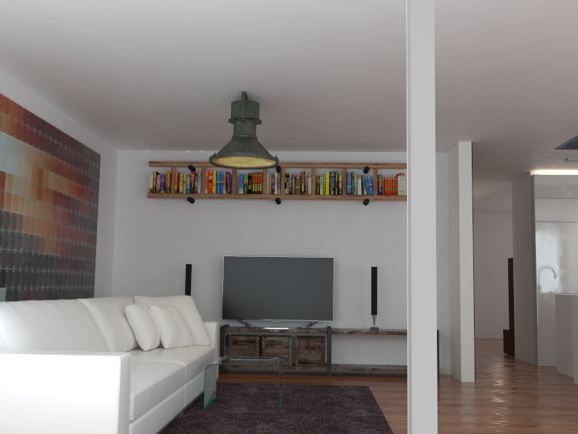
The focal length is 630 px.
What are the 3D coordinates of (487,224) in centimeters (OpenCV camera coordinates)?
(399, 15, 1271)

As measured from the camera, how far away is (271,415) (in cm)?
450

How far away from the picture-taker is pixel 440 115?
18.8 ft

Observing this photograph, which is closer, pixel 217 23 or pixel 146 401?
pixel 146 401

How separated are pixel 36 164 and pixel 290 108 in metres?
2.20

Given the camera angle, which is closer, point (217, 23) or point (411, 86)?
point (411, 86)

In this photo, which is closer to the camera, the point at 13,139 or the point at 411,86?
the point at 411,86

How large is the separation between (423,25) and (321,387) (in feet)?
13.8

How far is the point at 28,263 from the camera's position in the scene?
5.15 metres

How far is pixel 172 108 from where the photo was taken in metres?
5.68

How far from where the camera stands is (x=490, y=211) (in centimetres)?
1265

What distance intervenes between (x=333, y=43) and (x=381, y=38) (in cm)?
31

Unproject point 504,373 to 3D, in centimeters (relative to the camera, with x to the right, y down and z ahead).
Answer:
(244, 178, 715)

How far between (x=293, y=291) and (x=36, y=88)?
336 cm

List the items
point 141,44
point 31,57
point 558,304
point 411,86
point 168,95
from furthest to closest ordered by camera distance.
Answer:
1. point 558,304
2. point 168,95
3. point 31,57
4. point 141,44
5. point 411,86

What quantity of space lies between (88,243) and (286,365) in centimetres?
245

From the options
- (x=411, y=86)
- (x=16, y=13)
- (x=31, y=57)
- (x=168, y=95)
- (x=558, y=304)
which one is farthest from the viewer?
(x=558, y=304)

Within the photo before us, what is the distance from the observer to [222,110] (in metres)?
5.69

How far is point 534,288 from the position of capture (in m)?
8.09

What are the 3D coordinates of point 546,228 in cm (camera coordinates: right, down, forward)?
(331, 15, 810)

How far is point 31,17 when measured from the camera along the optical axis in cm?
378

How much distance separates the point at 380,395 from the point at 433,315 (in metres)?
3.57

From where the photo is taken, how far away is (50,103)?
5571 millimetres
